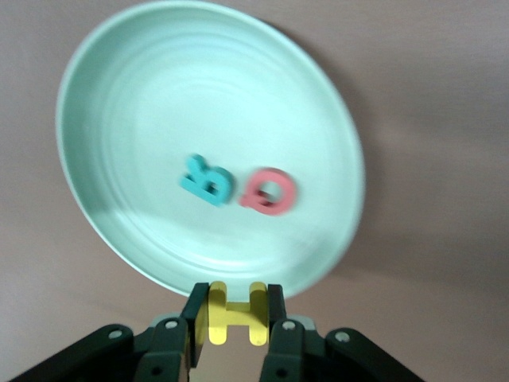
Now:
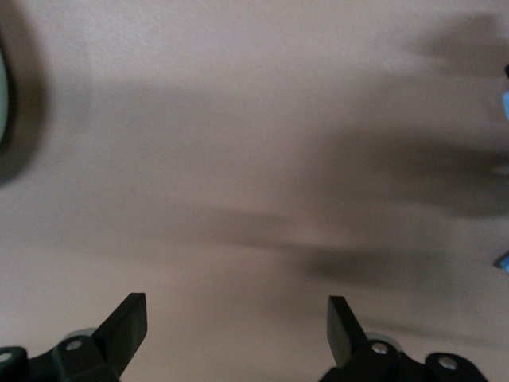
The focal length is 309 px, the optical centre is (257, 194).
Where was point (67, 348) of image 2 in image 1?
on the gripper
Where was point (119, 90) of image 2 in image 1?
[466, 232]
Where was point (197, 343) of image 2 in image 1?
out of view
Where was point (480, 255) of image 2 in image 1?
out of view
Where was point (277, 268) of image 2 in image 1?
out of view
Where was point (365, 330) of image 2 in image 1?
on the gripper
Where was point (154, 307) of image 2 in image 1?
out of view
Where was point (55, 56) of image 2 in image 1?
[398, 188]
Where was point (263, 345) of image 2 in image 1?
out of view
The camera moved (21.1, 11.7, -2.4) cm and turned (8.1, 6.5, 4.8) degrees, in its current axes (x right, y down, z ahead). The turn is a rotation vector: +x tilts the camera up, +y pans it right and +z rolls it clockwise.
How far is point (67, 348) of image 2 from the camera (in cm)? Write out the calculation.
Same point in image 1: it moves with the camera, so can't triangulate
Depth ~ 10.8 cm
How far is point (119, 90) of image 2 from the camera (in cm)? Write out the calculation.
Same point in image 1: (466, 232)
Lens distortion: small
Corrected for the turn = (466, 232) rotated by (-8.1, -6.5, -4.8) degrees = (426, 258)
Shift in x = 426 - 119 = 307 px
Pixels from centre = 426 - 257 = 169 px
Depth = (focal length * move right - pixels from centre * move ahead) / shift = (309 * 21.1 - 169 * (-2.4)) / 307 = (6519.9 - (-405.6)) / 307 = 6925.5 / 307 = 22.6 cm
